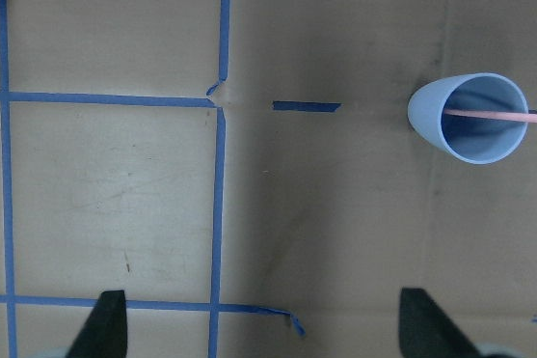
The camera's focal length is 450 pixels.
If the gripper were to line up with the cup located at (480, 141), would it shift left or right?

Right, no doubt.

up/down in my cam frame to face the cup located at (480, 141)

Direction: up.

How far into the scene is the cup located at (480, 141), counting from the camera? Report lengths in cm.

Its depth is about 43.4 centimetres.

